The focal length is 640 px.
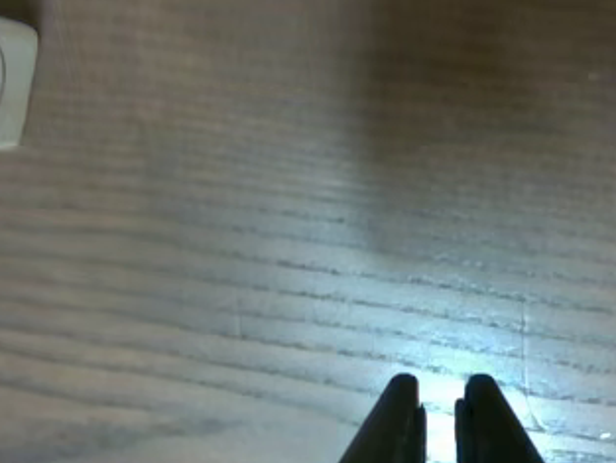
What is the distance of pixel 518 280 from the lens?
6.17 inches

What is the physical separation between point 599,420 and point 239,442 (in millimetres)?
96

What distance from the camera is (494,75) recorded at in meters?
0.147

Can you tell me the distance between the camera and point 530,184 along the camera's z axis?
151 millimetres

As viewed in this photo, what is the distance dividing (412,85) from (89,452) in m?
0.133

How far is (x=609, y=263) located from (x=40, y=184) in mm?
147

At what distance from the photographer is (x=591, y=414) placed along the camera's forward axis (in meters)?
0.160

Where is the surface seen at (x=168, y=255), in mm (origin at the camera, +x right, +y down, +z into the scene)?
(-35, 6, 176)

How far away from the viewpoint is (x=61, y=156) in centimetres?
17.7

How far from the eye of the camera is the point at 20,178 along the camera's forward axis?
180 mm

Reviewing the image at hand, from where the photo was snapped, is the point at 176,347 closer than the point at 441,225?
No

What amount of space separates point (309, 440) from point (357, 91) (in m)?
0.093

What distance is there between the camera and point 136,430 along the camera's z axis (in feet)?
0.620

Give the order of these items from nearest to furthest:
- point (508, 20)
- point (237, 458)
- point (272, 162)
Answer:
point (508, 20)
point (272, 162)
point (237, 458)

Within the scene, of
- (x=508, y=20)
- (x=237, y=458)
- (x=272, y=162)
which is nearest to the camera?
(x=508, y=20)

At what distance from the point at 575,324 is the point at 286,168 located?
8.3cm

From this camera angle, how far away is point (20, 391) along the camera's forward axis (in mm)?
194

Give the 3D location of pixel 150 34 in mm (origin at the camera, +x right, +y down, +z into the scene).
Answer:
(-38, -49, 164)

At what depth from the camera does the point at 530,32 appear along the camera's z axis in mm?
143

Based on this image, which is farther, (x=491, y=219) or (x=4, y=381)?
(x=4, y=381)

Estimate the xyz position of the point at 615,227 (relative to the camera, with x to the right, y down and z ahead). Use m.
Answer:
(0.076, -0.001, 0.148)

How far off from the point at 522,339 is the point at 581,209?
37 millimetres

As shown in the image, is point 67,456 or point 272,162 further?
point 67,456
